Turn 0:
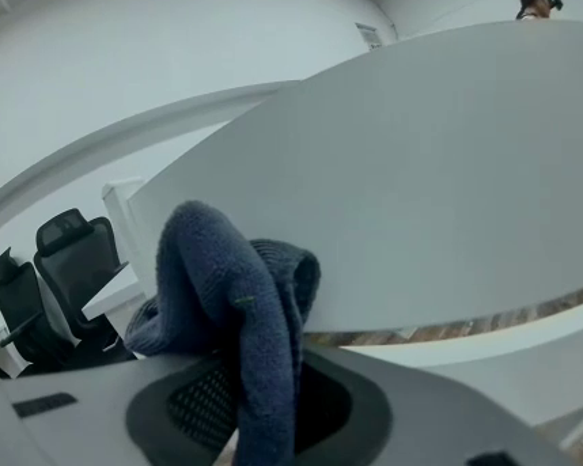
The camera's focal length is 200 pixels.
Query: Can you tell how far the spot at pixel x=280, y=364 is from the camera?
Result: approximately 5.5 cm
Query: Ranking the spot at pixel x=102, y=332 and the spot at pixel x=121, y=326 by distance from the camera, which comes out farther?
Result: the spot at pixel x=102, y=332
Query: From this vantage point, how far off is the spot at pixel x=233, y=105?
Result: approximately 125.4 cm
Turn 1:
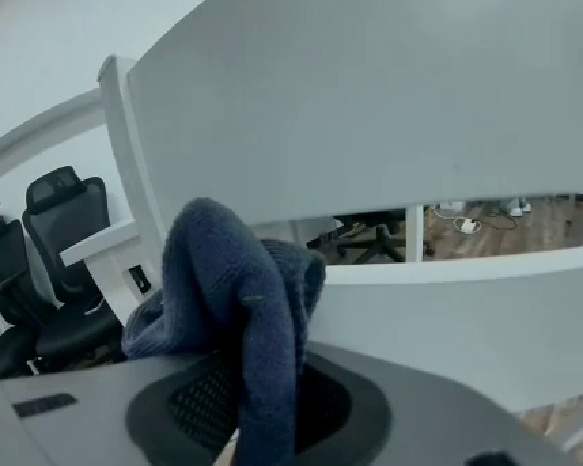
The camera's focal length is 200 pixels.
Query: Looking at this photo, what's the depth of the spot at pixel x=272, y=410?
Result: approximately 5.3 cm
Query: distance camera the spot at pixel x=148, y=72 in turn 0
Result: approximately 85.6 cm
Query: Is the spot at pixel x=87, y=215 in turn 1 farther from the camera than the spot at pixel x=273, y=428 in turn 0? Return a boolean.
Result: true
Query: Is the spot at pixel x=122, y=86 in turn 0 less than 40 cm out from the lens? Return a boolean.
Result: false
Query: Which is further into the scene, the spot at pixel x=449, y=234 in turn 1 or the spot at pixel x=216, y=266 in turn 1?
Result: the spot at pixel x=449, y=234 in turn 1
